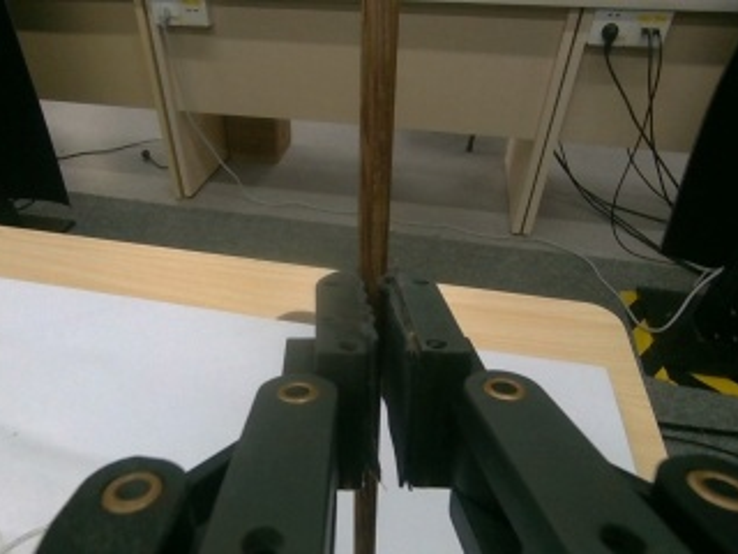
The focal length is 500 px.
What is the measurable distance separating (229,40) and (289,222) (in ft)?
1.951

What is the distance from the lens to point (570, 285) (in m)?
1.498

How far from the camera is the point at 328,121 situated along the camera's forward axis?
1.572 metres

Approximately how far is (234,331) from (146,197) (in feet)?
5.443

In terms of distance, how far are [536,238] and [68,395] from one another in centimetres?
158.0

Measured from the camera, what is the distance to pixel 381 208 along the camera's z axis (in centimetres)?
9.1

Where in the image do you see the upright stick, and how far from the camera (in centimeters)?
[377, 139], 8.7 centimeters

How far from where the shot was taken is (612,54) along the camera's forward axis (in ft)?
4.347

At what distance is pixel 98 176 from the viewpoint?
1.929 metres

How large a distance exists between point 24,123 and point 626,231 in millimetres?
1861

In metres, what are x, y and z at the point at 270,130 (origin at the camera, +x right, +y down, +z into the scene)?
(-0.399, -0.592, 2.001)

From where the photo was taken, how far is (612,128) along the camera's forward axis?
145.0 cm

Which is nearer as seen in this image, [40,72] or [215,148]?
[40,72]

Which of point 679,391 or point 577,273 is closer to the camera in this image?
point 679,391

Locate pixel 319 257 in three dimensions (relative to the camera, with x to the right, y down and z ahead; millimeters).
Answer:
(-158, -61, 1561)

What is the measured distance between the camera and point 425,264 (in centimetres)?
155.5

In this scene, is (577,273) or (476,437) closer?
(476,437)

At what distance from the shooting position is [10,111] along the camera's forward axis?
1251mm
